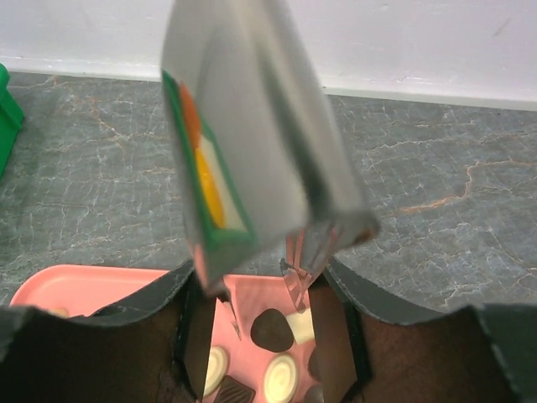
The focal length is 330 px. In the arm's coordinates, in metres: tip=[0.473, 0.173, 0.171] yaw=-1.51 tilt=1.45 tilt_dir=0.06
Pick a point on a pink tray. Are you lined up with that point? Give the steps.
Pink tray: pixel (79, 290)
Where the gripper would land, going straight down: (261, 321)
Error right in the image ≈ -0.158 m
Error up in the image ≈ 0.029 m
Image right, in the arm's axes = (cos(yaw), sin(yaw)) = (cos(-1.51), sin(-1.51)) = (0.061, -0.998)
Image up, in the arm's axes = (-sin(yaw), cos(yaw)) = (0.998, 0.061)
Move = error right × image right + error up × image up = -0.158 × (0.061, -0.998) + 0.029 × (0.998, 0.061) = (0.019, 0.159) m
New position = tip + move = (0.473, 0.173) + (0.019, 0.159) = (0.492, 0.332) m
Distance to move = √(0.019² + 0.159²) = 0.160 m
Lined up (within 0.02 m)? 0.160 ≥ 0.02, so no
